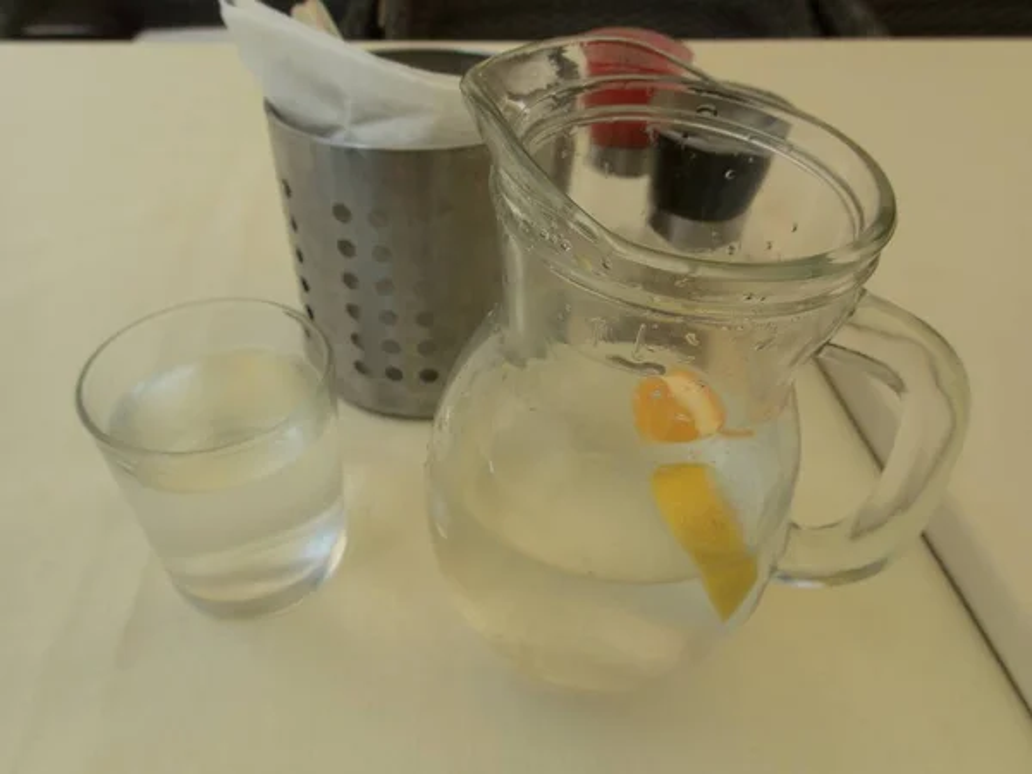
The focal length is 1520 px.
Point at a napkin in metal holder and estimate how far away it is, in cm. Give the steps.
Pixel: (391, 253)
Edges: (380, 54), (411, 415)
Apparent size = sqrt((411 - 380)^2 + (415 - 54)^2) = 362 px
Physical size ≈ 12.6 cm
Depth = focal length * physical size / apparent size = 1520 * 12.6 / 362 = 52.9 cm
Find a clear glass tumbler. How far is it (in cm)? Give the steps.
Pixel: (224, 448)
Edges: (172, 310), (286, 606)
Apparent size = sqrt((286 - 172)^2 + (606 - 310)^2) = 317 px
Physical size ≈ 10.4 cm
Depth = focal length * physical size / apparent size = 1520 * 10.4 / 317 = 49.9 cm
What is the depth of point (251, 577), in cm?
49.1
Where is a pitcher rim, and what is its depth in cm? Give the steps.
Pixel: (699, 262)
Edges: (465, 76), (881, 248)
Apparent size = sqrt((881 - 465)^2 + (248 - 76)^2) = 450 px
Physical size ≈ 11.5 cm
Depth = focal length * physical size / apparent size = 1520 * 11.5 / 450 = 38.8 cm
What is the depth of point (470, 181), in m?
0.509
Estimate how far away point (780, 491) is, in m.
0.450
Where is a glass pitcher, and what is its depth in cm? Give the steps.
Pixel: (664, 362)
Edges: (623, 687), (700, 73)
Apparent size = sqrt((700 - 623)^2 + (687 - 73)^2) = 619 px
Physical size ≈ 18.2 cm
Depth = focal length * physical size / apparent size = 1520 * 18.2 / 619 = 44.7 cm
